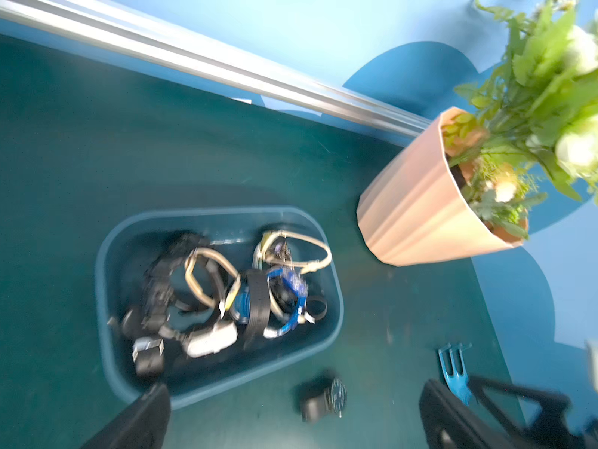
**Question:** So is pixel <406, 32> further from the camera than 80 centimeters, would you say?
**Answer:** nope

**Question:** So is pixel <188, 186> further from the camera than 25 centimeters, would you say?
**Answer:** yep

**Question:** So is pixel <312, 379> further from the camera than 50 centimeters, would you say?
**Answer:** nope

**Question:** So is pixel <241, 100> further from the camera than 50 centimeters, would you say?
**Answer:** nope

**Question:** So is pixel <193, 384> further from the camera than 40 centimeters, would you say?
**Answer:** nope

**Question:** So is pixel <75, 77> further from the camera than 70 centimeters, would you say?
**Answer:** nope

